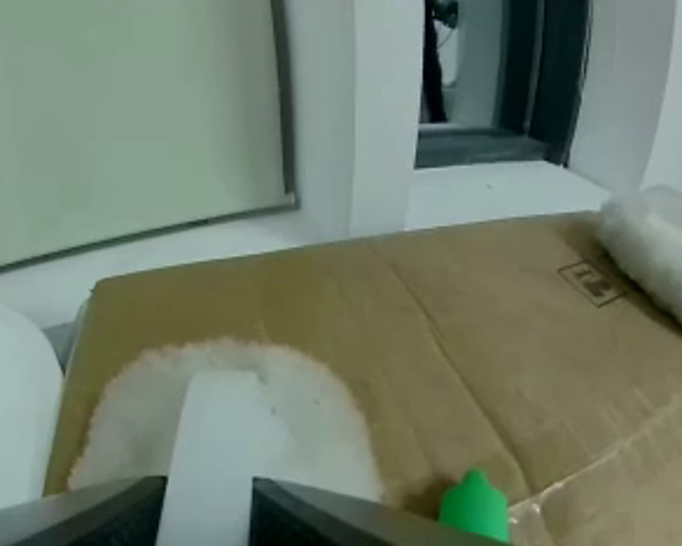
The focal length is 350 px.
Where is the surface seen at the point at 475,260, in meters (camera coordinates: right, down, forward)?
(0.122, -0.013, 0.336)

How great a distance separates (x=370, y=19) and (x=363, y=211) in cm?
23.3

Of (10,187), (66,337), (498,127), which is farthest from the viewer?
(498,127)

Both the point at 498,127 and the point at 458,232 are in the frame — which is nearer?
the point at 458,232

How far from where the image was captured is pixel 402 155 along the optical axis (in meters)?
0.479

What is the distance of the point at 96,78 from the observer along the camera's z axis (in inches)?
15.67

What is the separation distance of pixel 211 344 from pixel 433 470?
158 mm

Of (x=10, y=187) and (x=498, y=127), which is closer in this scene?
(x=10, y=187)

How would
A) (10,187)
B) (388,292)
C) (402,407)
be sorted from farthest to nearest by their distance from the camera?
1. (10,187)
2. (388,292)
3. (402,407)

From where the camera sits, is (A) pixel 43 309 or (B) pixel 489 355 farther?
(A) pixel 43 309

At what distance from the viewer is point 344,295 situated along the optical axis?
28.1 centimetres

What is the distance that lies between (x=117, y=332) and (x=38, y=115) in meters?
0.430

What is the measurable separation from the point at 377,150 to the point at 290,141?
0.192 m

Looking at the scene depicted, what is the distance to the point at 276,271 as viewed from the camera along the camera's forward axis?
0.293 meters

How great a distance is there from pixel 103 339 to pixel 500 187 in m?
0.870

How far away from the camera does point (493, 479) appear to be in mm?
181

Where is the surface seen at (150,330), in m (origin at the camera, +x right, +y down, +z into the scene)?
(-0.134, 0.040, 0.223)

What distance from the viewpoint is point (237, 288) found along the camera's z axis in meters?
0.273

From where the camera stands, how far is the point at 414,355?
24.4 centimetres

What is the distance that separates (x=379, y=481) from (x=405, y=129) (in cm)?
41.0

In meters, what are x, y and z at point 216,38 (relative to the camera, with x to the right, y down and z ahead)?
(-0.155, -0.349, 0.452)

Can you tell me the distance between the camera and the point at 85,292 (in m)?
0.438

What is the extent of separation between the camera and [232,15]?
0.445 m
